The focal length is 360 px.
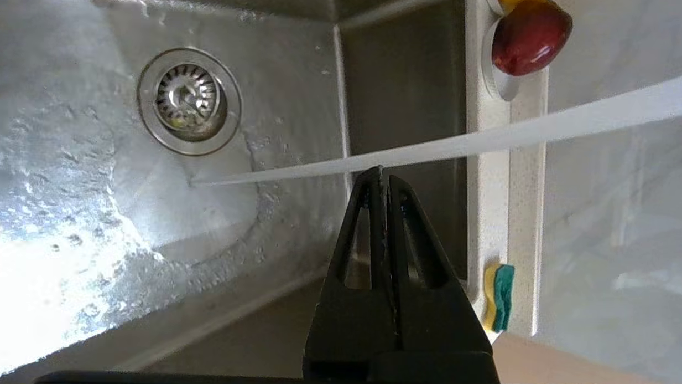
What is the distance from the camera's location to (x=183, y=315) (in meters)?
0.431

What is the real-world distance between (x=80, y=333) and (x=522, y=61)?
1.858 ft

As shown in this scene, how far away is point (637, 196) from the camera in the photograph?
444mm

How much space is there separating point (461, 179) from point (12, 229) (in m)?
0.480

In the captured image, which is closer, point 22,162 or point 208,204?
point 22,162

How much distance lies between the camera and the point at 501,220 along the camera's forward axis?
519 mm

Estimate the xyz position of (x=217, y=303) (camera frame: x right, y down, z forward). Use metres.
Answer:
(-0.158, 0.144, 0.462)

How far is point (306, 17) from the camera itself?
1.667 ft

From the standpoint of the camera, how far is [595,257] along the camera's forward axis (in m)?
0.485

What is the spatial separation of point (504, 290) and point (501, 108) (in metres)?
0.251

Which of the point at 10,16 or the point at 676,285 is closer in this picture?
the point at 10,16

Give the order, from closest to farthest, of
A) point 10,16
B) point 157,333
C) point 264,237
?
point 10,16 → point 157,333 → point 264,237

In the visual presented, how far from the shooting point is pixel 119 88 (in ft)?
1.201

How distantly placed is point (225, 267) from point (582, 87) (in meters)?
0.524

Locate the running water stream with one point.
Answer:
(488,138)

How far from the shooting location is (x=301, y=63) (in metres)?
0.528

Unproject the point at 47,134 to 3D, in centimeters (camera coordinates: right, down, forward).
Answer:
(-26.7, -5.2, 32.9)

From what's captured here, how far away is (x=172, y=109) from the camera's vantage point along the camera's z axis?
16.01 inches
